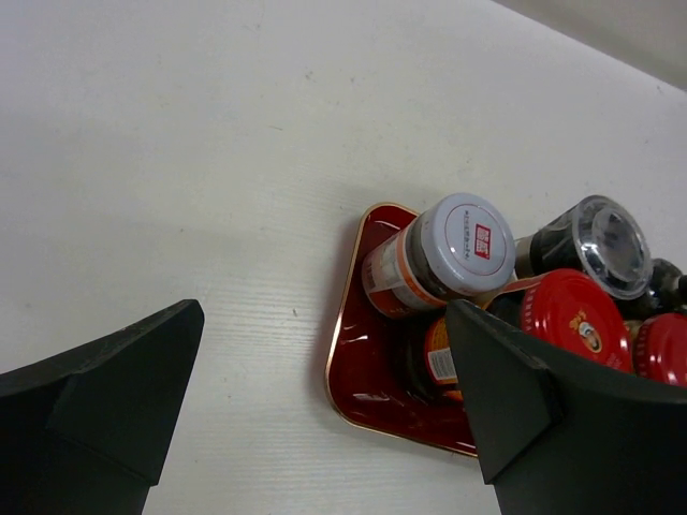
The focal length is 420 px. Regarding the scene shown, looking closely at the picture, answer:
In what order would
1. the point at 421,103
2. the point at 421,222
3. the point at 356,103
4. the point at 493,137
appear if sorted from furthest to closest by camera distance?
the point at 493,137 > the point at 421,103 > the point at 356,103 > the point at 421,222

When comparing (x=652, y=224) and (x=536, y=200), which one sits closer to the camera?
(x=536, y=200)

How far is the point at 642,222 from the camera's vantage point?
497 millimetres

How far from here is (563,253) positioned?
0.234 metres

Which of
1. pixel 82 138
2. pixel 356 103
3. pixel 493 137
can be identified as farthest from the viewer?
pixel 493 137

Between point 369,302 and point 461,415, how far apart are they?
0.360 ft

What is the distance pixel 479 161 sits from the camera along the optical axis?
413 mm

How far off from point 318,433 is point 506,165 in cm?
32.3

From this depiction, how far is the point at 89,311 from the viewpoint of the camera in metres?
0.241

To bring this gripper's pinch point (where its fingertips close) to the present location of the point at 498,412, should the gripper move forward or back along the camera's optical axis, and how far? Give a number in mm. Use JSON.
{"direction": "back", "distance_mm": 47}

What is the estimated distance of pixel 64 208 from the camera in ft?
0.827

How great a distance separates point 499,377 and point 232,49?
335 millimetres

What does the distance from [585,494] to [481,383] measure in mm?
45

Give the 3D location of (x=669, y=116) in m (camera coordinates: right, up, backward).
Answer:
(0.496, 0.219, -0.616)

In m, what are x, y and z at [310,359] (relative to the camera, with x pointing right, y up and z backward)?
(-0.017, -0.065, -0.284)

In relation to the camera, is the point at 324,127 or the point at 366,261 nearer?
the point at 366,261

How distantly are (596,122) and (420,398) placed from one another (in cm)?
45.4

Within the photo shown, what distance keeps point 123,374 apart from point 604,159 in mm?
580

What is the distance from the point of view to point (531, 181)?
1.431 feet

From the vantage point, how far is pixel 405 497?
0.281 metres

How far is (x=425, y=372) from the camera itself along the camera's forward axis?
0.267m

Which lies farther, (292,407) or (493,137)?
(493,137)

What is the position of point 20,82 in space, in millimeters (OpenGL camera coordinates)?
(-201, 116, -265)

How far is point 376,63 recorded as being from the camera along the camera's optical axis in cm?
39.9

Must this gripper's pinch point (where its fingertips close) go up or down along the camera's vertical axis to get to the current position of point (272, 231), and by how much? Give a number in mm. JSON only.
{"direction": "up", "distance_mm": 40}

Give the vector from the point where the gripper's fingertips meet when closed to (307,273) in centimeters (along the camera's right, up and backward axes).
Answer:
(-1.5, 1.0, -15.3)

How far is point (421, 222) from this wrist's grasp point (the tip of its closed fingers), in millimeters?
120
